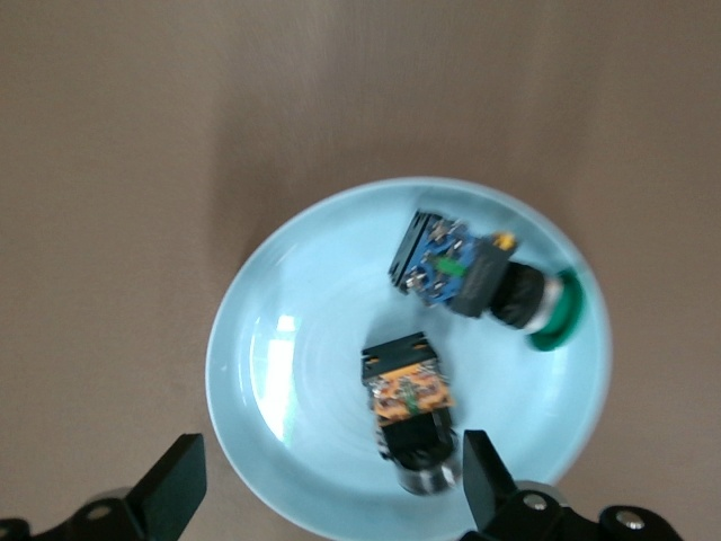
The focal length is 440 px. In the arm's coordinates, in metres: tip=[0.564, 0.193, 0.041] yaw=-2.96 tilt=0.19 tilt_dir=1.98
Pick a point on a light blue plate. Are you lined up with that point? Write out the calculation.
Light blue plate: at (293, 372)
Where the gripper would land: (338, 371)
Gap right in the picture ≈ -0.022 m
Gap up in the picture ≈ 0.001 m
Picture right, in the arm's axes = (cos(yaw), sin(yaw)) = (cos(-2.96), sin(-2.96)) = (-0.984, -0.181)
Picture up, in the arm's axes = (-sin(yaw), cos(yaw)) = (0.181, -0.984)
Move = gap right × picture right + gap up × picture up = -0.022 × (-0.984, -0.181) + 0.001 × (0.181, -0.984) = (0.022, 0.003) m
Goal = tip + move = (0.564, 0.193) + (0.022, 0.003) = (0.586, 0.196) m
Length of the move = √(0.022² + 0.003²) = 0.022 m
Lined up (within 0.02 m)? 0.022 ≥ 0.02, so no
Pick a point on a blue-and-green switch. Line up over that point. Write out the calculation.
Blue-and-green switch: at (473, 273)
Where the gripper would land: (338, 371)
Gap right in the picture ≈ 0.056 m
Gap up in the picture ≈ 0.058 m
Picture right, in the arm's axes = (cos(yaw), sin(yaw)) = (cos(-2.96), sin(-2.96)) = (-0.984, -0.181)
Picture up, in the arm's axes = (-sin(yaw), cos(yaw)) = (0.181, -0.984)
Move = gap right × picture right + gap up × picture up = 0.056 × (-0.984, -0.181) + 0.058 × (0.181, -0.984) = (-0.045, -0.067) m
Goal = tip + move = (0.564, 0.193) + (-0.045, -0.067) = (0.519, 0.126) m
Length of the move = √((-0.045)² + (-0.067)²) = 0.081 m
Lined up to begin with (within 0.02 m)? 0.081 ≥ 0.02, so no
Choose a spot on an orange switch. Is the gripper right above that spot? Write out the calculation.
Orange switch: at (410, 408)
Where the gripper would land: (338, 371)
Gap right in the picture ≈ 0.032 m
Gap up in the picture ≈ -0.007 m
Picture right, in the arm's axes = (cos(yaw), sin(yaw)) = (cos(-2.96), sin(-2.96)) = (-0.984, -0.181)
Picture up, in the arm's axes = (-sin(yaw), cos(yaw)) = (0.181, -0.984)
Move = gap right × picture right + gap up × picture up = 0.032 × (-0.984, -0.181) + (-0.007) × (0.181, -0.984) = (-0.033, 0.001) m
Goal = tip + move = (0.564, 0.193) + (-0.033, 0.001) = (0.531, 0.194) m
Length of the move = √((-0.033)² + 0.001²) = 0.033 m
Lined up (within 0.02 m)? 0.033 ≥ 0.02, so no
